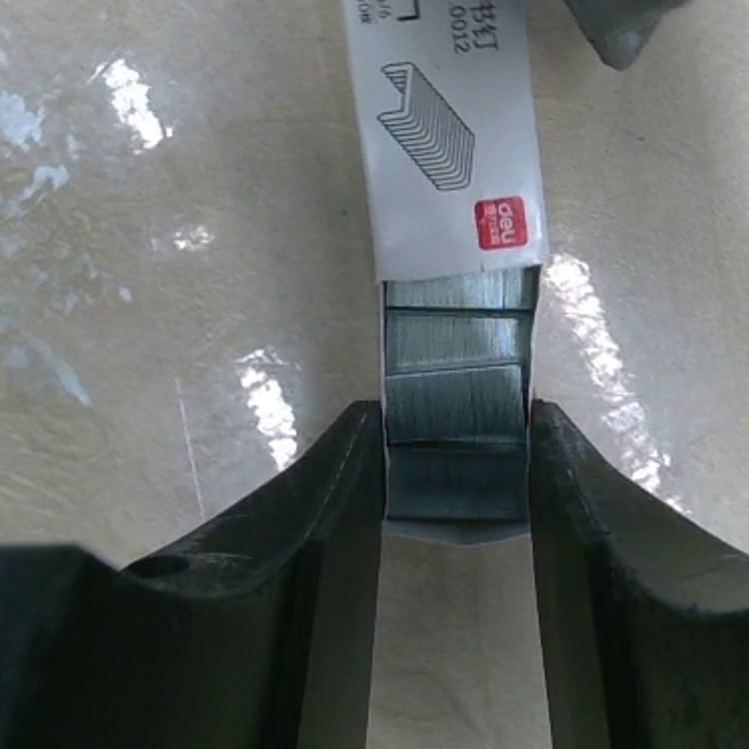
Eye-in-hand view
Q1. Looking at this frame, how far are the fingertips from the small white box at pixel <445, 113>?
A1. approx. 5.6 centimeters

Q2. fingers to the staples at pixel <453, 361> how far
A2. approx. 1.6 centimeters

